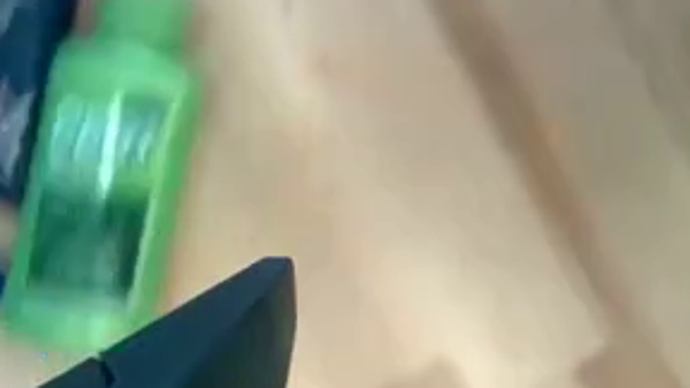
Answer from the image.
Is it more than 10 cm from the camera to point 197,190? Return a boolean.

True

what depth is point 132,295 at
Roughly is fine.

22 cm.

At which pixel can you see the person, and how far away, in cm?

I don't see any person in this image.

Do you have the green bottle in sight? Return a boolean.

True

